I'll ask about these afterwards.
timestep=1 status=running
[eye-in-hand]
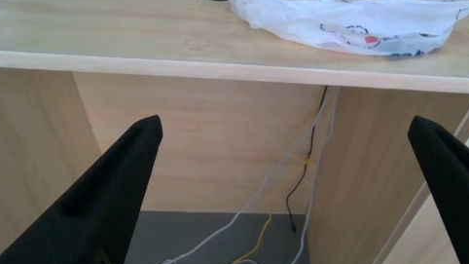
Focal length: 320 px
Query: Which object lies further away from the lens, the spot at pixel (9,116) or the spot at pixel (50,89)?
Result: the spot at pixel (50,89)
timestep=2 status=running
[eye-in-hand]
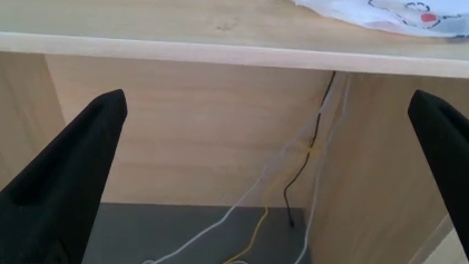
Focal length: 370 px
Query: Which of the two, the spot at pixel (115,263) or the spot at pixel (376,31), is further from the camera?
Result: the spot at pixel (115,263)
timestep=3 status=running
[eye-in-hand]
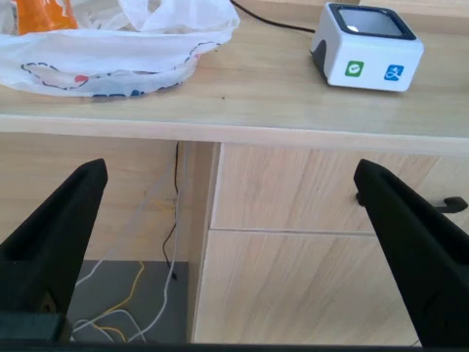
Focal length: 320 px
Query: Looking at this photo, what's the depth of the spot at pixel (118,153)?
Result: 85.5 cm
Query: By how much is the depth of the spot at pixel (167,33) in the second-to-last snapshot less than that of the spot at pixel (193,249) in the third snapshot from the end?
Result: 85.7 cm
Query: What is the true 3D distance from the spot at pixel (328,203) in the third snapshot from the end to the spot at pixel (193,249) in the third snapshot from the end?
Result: 54.3 cm
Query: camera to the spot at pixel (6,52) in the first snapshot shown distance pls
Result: 34.2 cm
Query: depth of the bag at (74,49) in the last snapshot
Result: 29.3 cm
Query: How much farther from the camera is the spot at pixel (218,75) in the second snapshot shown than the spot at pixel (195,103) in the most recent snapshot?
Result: 55.7 cm
